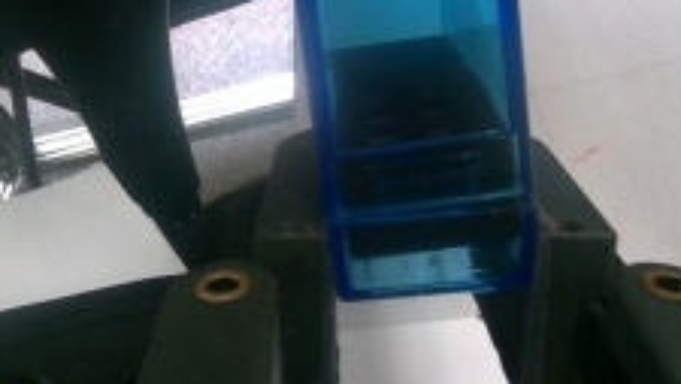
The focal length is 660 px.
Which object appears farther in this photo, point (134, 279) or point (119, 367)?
point (134, 279)

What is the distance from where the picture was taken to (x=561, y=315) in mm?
79

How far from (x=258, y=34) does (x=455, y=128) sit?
1.518 m

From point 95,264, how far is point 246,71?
122.1 cm

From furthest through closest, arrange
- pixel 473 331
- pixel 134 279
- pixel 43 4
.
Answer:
pixel 43 4 > pixel 134 279 > pixel 473 331

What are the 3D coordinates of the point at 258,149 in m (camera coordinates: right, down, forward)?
(-0.163, -0.086, 1.311)

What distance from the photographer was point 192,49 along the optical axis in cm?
157.1

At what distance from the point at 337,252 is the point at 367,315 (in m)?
0.150

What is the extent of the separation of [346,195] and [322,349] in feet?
0.064

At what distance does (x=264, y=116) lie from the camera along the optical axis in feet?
4.463

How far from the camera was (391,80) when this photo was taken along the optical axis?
0.084 metres

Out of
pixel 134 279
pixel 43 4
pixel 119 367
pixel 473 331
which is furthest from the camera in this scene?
pixel 43 4

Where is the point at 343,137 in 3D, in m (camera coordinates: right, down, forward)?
(0.000, -0.007, 0.084)

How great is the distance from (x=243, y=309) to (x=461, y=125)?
3.5cm

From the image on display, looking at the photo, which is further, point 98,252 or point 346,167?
point 98,252

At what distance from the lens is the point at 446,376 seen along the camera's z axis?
0.682ft

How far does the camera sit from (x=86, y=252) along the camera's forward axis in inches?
11.33

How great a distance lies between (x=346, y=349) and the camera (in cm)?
22.3

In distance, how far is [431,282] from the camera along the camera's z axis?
0.086 metres

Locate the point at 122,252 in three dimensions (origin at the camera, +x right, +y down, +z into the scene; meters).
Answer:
(-0.097, 0.026, 0.294)

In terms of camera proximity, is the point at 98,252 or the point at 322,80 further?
the point at 98,252

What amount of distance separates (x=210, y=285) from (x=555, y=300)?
0.132 ft

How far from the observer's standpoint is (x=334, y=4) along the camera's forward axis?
81 mm
